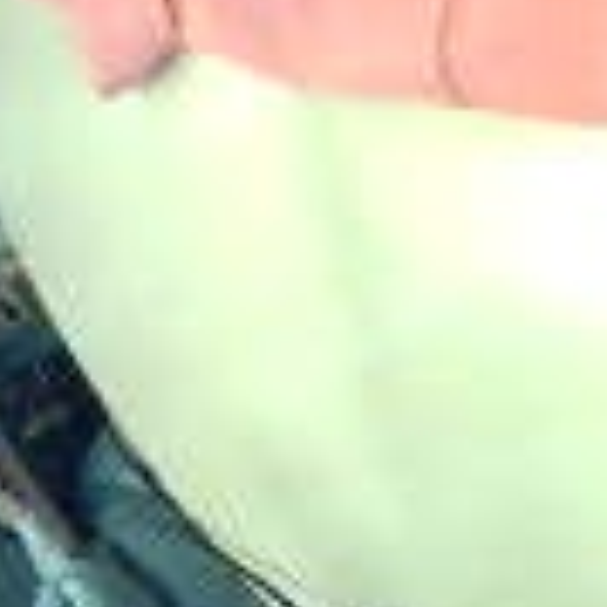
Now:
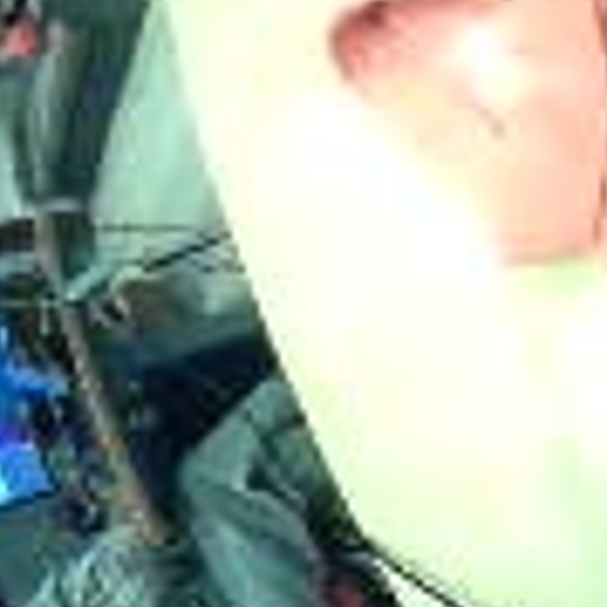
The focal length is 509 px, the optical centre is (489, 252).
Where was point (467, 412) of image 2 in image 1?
[213, 408]
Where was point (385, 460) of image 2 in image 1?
[178, 457]
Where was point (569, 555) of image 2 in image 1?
[358, 554]
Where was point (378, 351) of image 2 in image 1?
[129, 344]
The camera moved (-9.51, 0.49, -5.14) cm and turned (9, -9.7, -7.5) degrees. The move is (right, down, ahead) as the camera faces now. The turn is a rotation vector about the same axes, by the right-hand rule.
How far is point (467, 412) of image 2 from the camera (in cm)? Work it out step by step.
Same point in image 1: (213, 408)
Lens distortion: too large to triangulate
Estimated depth ≈ 28.6 cm
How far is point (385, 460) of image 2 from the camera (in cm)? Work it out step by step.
Same point in image 1: (178, 457)
Lens distortion: too large to triangulate
Estimated depth ≈ 34.4 cm
